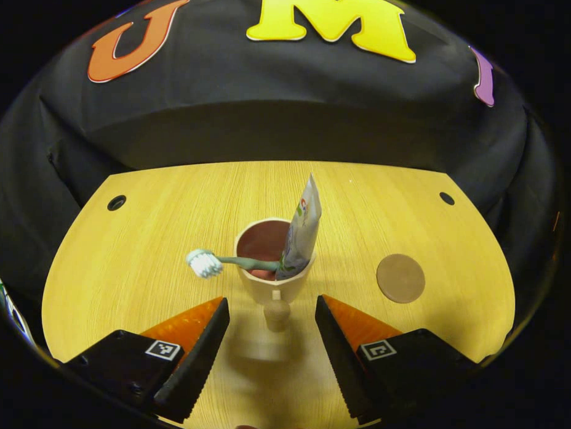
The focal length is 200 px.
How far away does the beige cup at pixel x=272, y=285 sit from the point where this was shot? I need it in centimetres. The depth of the beige cup at pixel x=272, y=285 is 14.3 centimetres.
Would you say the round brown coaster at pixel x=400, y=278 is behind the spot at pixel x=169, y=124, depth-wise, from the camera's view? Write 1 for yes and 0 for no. 0
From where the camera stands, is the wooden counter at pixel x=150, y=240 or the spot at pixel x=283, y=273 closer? Measured from the camera, the closer of the wooden counter at pixel x=150, y=240 and the spot at pixel x=283, y=273 is the spot at pixel x=283, y=273.
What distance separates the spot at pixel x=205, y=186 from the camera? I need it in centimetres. The camera sees the spot at pixel x=205, y=186 at a depth of 36.0 centimetres.
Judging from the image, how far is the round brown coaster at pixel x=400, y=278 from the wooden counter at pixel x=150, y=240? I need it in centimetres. The wooden counter at pixel x=150, y=240 lies at a distance from the round brown coaster at pixel x=400, y=278 of about 38.6 centimetres.
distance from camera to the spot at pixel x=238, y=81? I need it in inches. The spot at pixel x=238, y=81 is at a depth of 10.5 inches.
